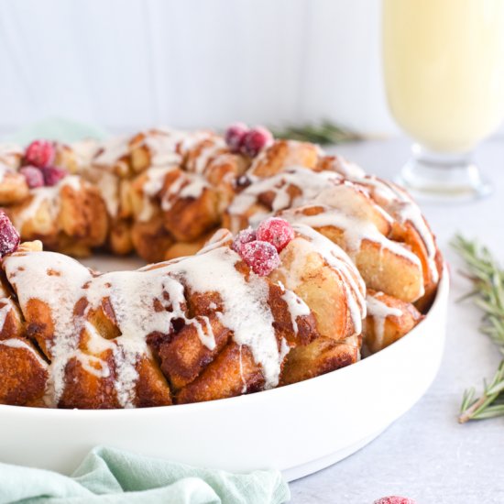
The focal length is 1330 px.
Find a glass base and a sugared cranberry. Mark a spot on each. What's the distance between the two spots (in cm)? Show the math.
Glass base: pixel (443, 177), depth ≈ 101.9 cm
Sugared cranberry: pixel (260, 257), depth ≈ 62.7 cm
Gap across the image ≈ 15.4 cm
Depth gap = 101.9 − 62.7 = 39.2 cm
Distance = √(gap across the image² + depth gap²) = √(15.4² + 39.2²) = 42.1 cm
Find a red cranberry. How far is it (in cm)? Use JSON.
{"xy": [276, 233], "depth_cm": 63.8}
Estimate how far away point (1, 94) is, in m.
1.18
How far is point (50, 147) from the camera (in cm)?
80.8
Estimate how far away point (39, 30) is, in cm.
114.0
